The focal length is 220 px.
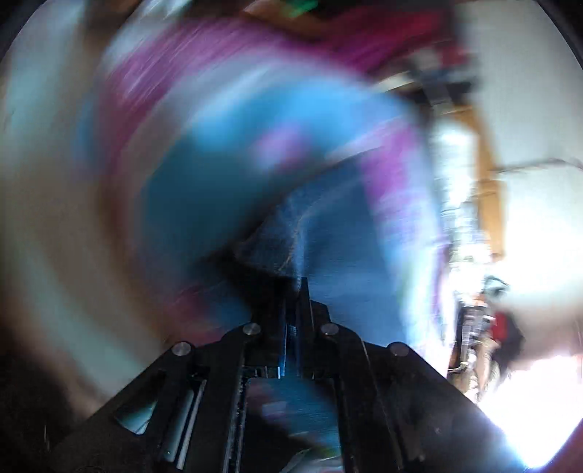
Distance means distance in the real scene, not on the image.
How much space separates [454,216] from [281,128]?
4.357 ft

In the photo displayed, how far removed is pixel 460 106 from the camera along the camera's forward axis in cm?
100.6

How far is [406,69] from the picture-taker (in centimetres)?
75.4

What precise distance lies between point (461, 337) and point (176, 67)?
2.009 metres

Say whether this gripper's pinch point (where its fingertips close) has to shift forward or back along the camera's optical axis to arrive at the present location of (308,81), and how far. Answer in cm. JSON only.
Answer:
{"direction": "forward", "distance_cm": 7.3}

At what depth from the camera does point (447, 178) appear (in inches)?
39.02

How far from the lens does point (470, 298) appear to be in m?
1.281

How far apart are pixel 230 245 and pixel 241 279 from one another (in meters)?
0.022

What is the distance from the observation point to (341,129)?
23.5cm

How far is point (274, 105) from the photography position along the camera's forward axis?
0.529ft

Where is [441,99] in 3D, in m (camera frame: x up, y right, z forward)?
(0.795, 0.910, 0.909)

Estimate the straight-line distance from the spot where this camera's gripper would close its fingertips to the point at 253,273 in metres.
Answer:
0.023

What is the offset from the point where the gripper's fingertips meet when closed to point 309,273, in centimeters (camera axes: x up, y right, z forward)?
(0.7, 1.5, 2.2)

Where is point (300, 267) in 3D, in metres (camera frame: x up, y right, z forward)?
(-0.022, 0.008, 0.145)

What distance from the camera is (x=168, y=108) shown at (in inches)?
4.75

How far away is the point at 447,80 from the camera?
860 mm

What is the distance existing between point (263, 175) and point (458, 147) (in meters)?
1.387

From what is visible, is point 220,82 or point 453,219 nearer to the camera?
point 220,82

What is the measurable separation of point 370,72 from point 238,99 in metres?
0.979

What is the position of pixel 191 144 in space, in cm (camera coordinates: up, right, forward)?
(5.7, -6.2, 12.5)

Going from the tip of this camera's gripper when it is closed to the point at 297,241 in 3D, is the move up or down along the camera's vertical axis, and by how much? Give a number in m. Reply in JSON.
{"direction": "up", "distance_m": 0.029}

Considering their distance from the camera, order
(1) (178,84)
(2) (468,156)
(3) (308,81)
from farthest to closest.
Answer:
(2) (468,156) → (3) (308,81) → (1) (178,84)

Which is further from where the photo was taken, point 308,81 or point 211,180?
point 308,81

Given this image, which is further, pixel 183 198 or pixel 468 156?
pixel 468 156

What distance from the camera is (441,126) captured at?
913 millimetres

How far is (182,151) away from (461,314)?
6.192ft

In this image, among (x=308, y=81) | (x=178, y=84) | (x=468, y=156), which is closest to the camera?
(x=178, y=84)
